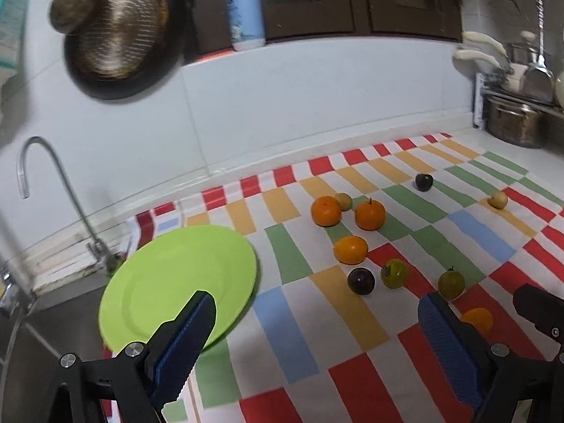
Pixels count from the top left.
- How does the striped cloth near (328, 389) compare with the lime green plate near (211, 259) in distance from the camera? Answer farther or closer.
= closer
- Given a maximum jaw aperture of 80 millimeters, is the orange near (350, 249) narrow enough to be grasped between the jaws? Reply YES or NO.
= YES
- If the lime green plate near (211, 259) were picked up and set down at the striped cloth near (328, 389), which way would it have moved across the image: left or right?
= right
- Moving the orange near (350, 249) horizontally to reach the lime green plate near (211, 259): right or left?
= left
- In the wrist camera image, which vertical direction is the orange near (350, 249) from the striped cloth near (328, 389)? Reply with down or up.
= up
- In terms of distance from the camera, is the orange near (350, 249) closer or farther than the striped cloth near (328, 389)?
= farther
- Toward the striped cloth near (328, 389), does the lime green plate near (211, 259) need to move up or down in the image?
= down
